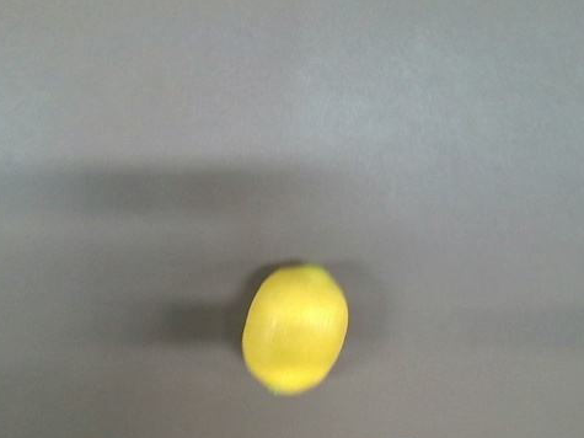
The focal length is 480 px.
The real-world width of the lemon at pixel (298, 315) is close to 58 mm.
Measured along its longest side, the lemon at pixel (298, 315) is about 83 mm.
